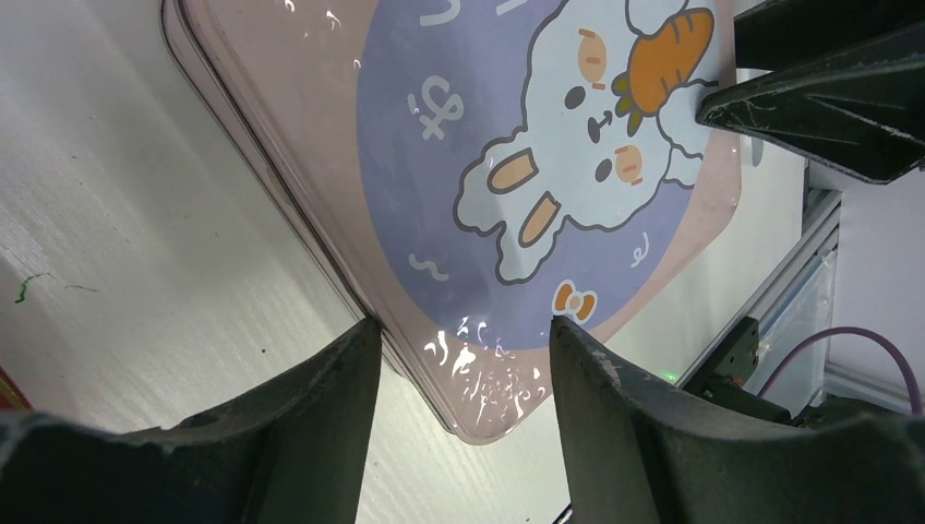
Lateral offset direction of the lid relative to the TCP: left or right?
right
